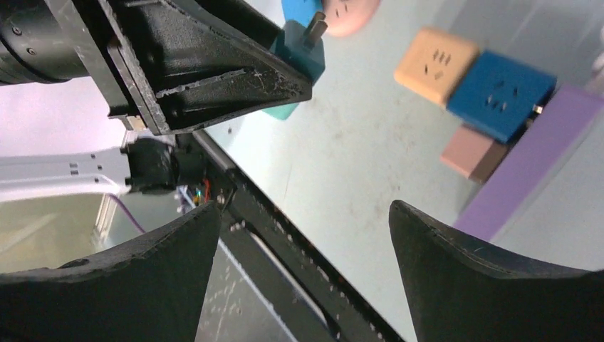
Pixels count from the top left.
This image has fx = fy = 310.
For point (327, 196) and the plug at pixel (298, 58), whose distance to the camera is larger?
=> point (327, 196)
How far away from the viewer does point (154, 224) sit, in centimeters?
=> 71.3
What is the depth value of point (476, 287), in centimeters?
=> 7.2
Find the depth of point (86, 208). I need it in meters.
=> 0.899
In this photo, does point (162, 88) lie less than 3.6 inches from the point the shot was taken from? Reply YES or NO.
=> NO
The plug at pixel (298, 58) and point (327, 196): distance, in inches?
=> 11.3
